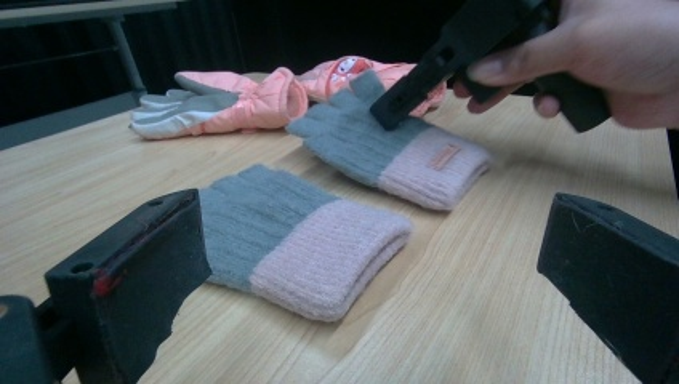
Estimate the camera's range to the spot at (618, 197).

222 mm

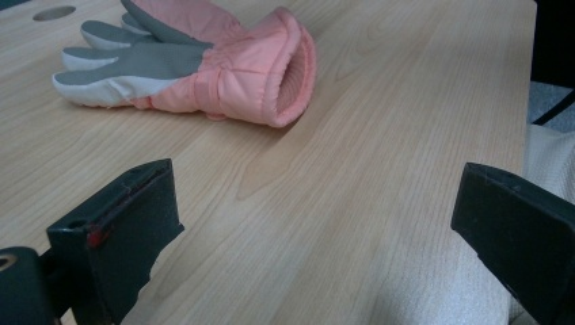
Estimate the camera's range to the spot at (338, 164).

169 mm

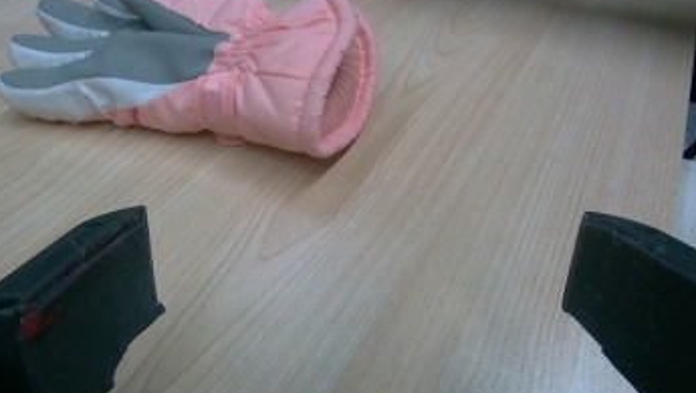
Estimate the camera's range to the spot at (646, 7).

315 mm

